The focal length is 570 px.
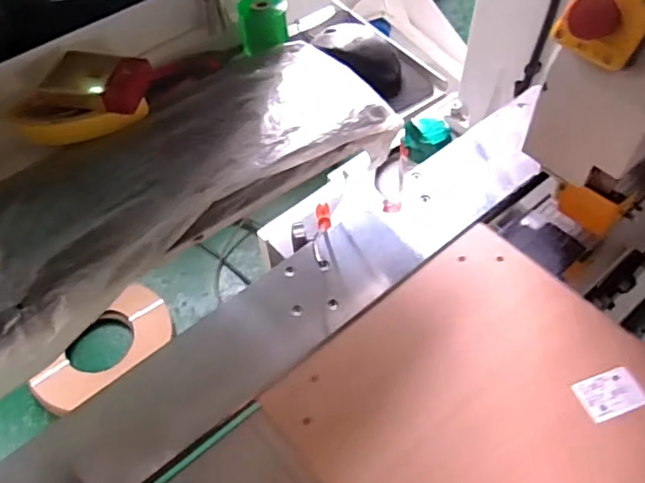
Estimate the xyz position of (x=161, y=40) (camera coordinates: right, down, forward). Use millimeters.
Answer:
(-179, -223, 625)

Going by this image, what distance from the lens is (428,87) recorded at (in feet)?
2.033

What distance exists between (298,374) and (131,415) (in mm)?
188

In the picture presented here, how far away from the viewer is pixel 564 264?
684 millimetres

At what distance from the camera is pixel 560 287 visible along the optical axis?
0.633 m

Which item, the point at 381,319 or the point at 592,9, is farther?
the point at 381,319

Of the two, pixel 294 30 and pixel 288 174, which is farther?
pixel 294 30

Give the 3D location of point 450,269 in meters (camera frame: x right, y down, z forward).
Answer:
(0.144, 0.032, 0.643)

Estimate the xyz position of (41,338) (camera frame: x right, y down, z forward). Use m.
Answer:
(-0.219, 0.076, 0.437)

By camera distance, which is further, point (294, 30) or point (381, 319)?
point (294, 30)

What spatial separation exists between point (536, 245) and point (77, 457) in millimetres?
557

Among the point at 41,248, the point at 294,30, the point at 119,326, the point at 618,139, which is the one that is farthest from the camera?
the point at 119,326

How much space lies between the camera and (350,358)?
58.0cm

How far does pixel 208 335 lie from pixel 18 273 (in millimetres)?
228

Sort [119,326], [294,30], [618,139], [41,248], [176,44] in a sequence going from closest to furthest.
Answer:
[41,248], [618,139], [176,44], [294,30], [119,326]

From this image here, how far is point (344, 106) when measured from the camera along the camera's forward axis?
0.557 metres

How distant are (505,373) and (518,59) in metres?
0.672

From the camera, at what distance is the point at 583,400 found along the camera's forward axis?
55.7 cm

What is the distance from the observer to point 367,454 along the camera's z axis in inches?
20.99

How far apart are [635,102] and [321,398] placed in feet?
1.333

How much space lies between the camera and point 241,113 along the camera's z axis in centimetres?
56.7

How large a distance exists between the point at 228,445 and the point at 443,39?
1.237m

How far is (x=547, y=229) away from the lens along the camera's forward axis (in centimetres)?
69.7
